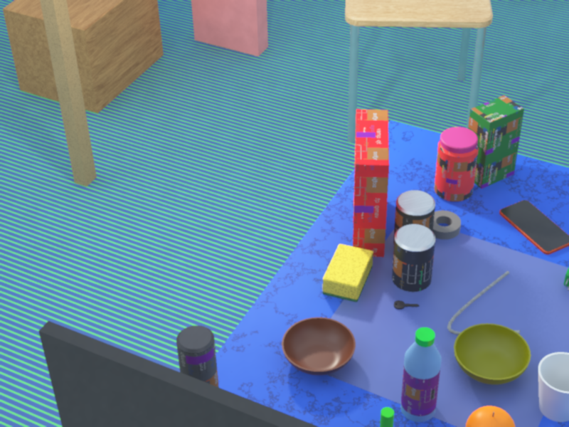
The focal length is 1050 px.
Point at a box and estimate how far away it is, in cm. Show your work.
Location: (496, 139)
Edges: (485, 186), (499, 97)
Span in pixels = √((499 − 485)² + (186 − 97)²) = 90 px
Physical span ≈ 18.5 cm
Depth = focal length × physical span ÷ span in pixels = 1050 × 18.5 ÷ 90 = 215.8 cm
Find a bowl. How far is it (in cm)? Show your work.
Location: (491, 353)
Edges: (454, 354), (530, 354)
Span in pixels = 530 − 454 = 76 px
Physical span ≈ 12.7 cm
Depth = focal length × physical span ÷ span in pixels = 1050 × 12.7 ÷ 76 = 175.5 cm
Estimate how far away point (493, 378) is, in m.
1.72
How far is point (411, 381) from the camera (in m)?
1.66
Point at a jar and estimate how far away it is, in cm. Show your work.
Location: (456, 164)
Edges: (452, 201), (460, 127)
Span in pixels = √((460 − 452)² + (201 − 127)²) = 74 px
Physical span ≈ 15.3 cm
Depth = focal length × physical span ÷ span in pixels = 1050 × 15.3 ÷ 74 = 217.1 cm
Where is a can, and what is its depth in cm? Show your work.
Location: (413, 257)
Edges: (411, 292), (415, 224)
Span in pixels = √((415 − 411)² + (292 − 224)²) = 68 px
Physical span ≈ 12.6 cm
Depth = focal length × physical span ÷ span in pixels = 1050 × 12.6 ÷ 68 = 194.6 cm
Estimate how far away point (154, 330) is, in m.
2.78
